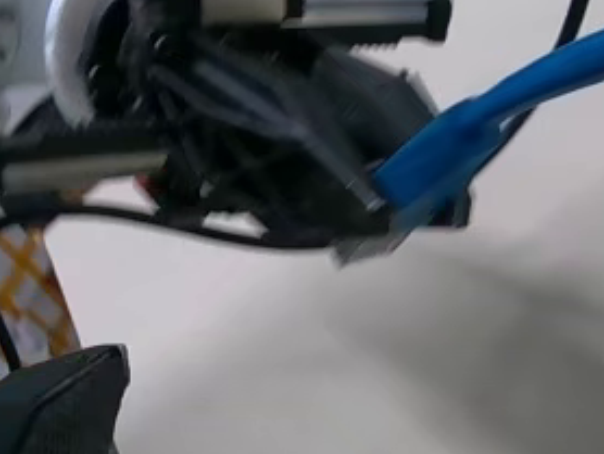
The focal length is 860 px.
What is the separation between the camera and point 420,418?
275 mm

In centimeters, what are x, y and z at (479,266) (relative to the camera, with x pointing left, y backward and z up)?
(-6.6, -31.8, -1.5)

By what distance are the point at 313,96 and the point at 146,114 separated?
0.057 metres

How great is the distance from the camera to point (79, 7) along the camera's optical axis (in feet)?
0.642

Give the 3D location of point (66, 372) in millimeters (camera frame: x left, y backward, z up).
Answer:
(24, -87, -15)

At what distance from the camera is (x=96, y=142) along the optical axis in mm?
178

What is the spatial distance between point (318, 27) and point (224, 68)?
4.0cm

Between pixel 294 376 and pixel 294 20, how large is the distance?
172 millimetres

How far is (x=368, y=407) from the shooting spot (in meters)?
0.292

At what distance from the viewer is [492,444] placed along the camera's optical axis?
0.252 m

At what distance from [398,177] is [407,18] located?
0.309 ft

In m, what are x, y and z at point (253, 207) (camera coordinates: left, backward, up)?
(0.009, -0.160, 0.003)

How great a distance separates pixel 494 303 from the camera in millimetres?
298

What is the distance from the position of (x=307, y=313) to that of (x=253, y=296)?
4.0 centimetres

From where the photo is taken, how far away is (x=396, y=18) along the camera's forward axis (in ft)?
0.671

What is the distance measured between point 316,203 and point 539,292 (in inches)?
7.08

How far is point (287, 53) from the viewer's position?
188 millimetres

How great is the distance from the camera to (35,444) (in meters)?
0.072
